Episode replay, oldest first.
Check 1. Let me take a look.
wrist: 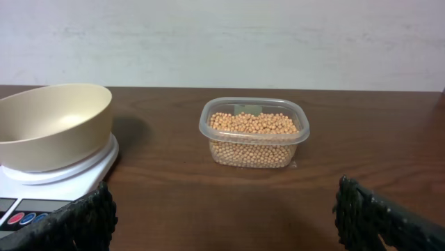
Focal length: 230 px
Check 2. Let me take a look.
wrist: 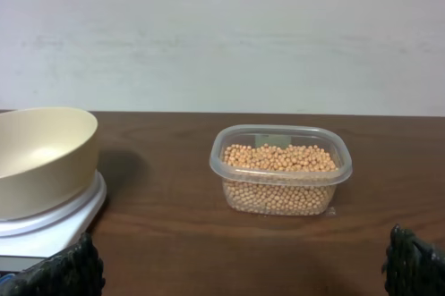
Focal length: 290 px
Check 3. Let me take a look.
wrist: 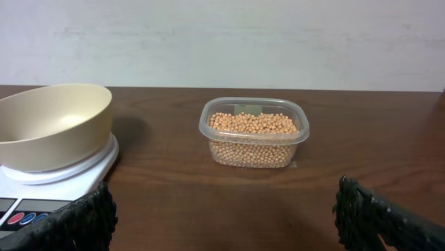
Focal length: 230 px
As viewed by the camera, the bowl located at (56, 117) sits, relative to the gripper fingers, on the left.
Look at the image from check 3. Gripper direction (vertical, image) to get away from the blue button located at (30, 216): up.
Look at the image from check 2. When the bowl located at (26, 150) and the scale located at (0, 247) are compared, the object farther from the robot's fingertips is the bowl.
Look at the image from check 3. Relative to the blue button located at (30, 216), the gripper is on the right.
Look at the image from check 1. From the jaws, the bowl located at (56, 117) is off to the left as seen in the photo.
